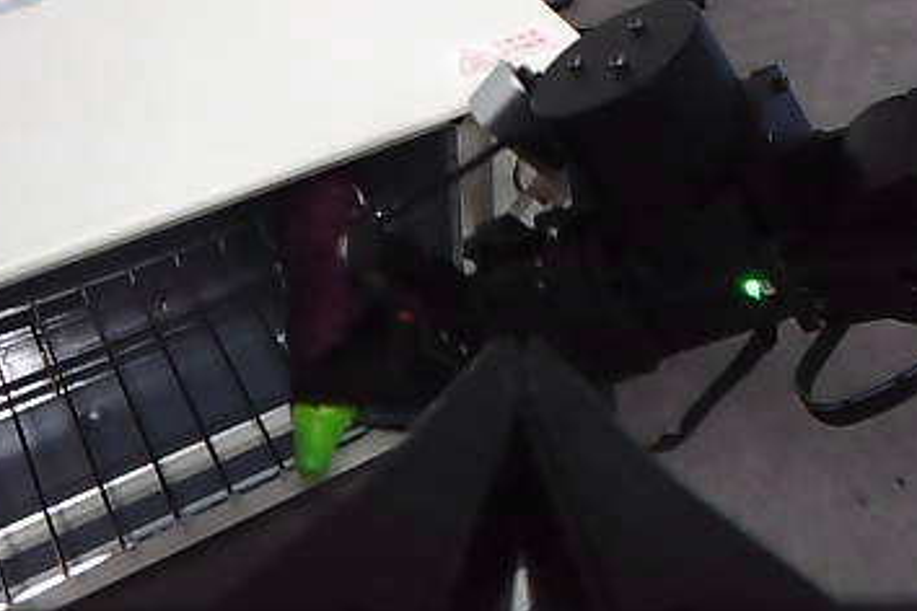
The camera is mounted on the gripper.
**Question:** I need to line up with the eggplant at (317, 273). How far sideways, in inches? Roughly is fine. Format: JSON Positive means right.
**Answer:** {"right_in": -4}

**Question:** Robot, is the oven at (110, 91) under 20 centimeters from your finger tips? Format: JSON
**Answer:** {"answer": false}

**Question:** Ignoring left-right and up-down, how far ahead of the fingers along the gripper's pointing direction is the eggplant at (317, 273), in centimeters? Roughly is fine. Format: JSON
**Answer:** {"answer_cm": 39}

